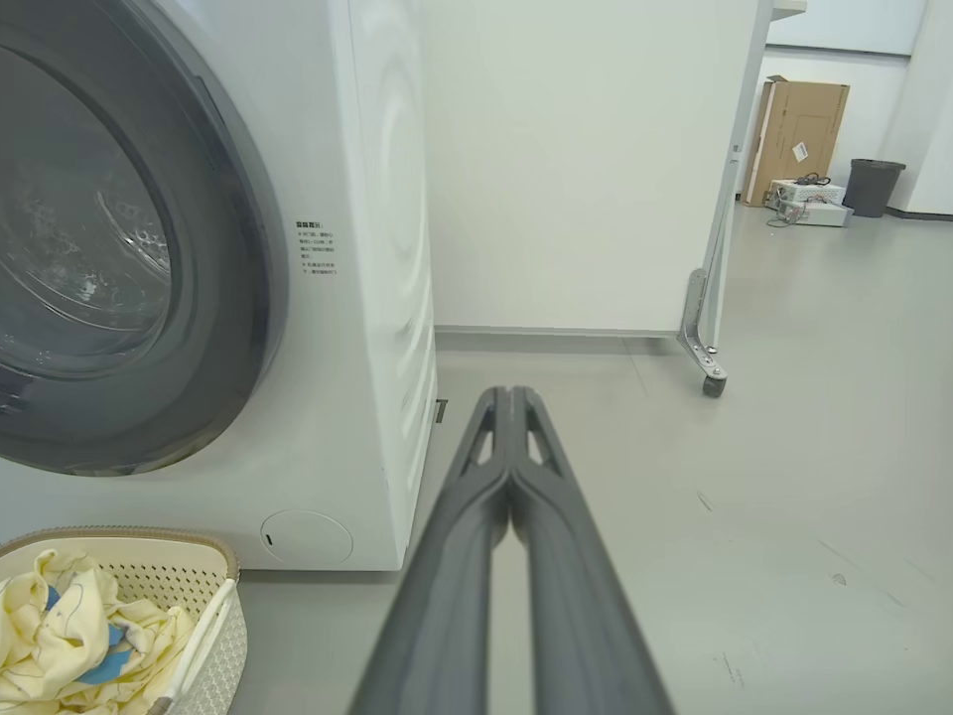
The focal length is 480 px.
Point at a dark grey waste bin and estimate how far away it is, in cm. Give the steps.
Location: (872, 182)
Edge pixels: (867, 215), (879, 161)
Span in pixels = sqrt((879 - 867)^2 + (215 - 161)^2) = 55 px
Physical span ≈ 27.0 cm
Distance = focal length * physical span / span in pixels = 480 * 27.0 / 55 = 235.6 cm
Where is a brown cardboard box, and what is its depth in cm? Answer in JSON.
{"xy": [801, 105], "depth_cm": 249.3}
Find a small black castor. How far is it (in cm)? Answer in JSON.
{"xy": [713, 385], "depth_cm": 101.1}
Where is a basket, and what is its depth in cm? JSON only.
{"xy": [175, 567], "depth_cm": 53.2}
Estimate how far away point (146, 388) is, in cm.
44.0
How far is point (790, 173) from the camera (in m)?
2.667
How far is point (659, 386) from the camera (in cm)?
106.6
